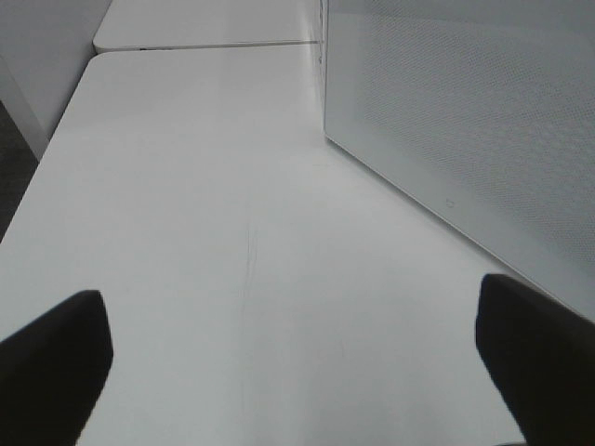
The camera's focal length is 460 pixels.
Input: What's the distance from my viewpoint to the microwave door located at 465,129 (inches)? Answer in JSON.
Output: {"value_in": 15.0}
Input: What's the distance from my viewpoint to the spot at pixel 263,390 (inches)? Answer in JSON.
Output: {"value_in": 14.2}
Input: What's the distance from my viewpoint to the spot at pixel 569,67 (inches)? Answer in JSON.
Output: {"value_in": 11.5}
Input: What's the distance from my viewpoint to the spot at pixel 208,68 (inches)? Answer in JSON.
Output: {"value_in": 26.7}
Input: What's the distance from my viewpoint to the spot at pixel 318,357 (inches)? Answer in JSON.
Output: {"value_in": 14.8}
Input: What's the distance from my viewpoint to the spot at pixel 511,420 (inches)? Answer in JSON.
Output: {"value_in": 13.3}
